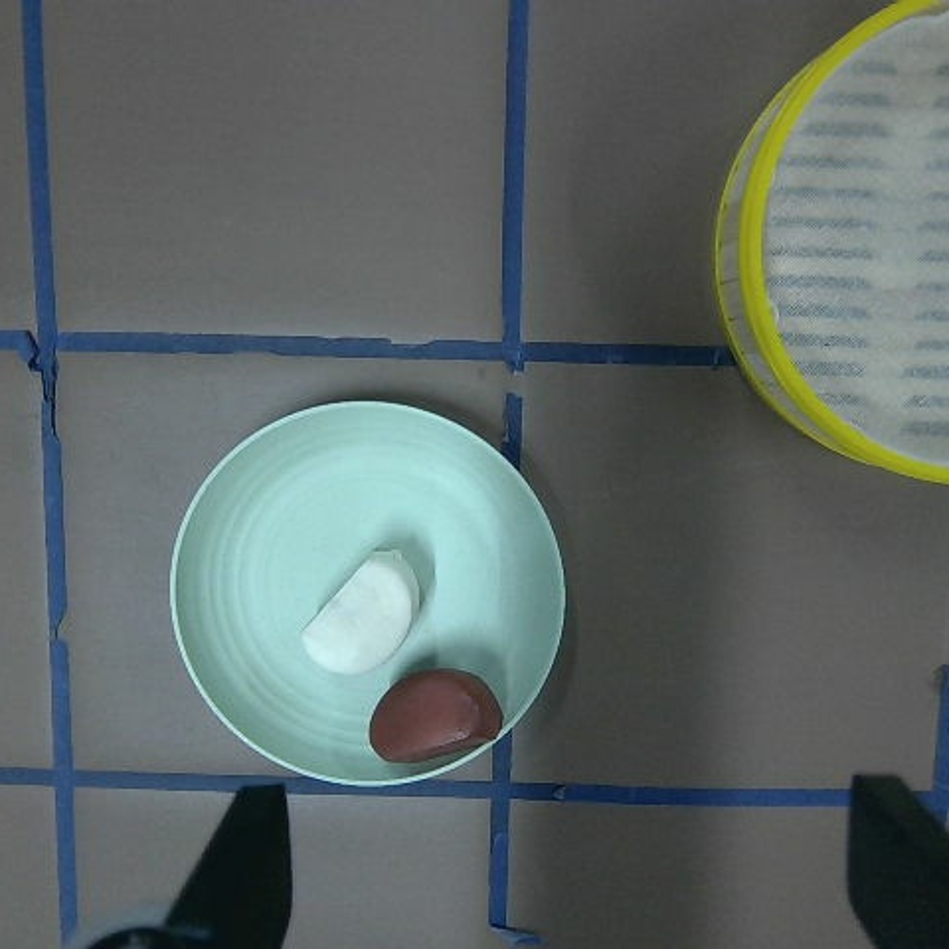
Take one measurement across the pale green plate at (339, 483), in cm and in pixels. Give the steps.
Real size ≈ 19.8 cm
Opposite edges: (194, 680), (540, 507)
Apparent size = sqrt((540 - 194)^2 + (680 - 507)^2) = 387 px
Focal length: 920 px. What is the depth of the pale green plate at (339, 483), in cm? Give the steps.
Distance = focal length * real size / apparent size = 920 * 19.8 / 387 = 47.1 cm
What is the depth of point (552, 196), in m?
0.462
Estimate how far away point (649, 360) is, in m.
0.472
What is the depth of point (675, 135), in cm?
45.7
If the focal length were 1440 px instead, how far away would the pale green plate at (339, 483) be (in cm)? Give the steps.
Distance = focal length * real size / apparent size = 1440 * 19.8 / 387 = 73.7 cm
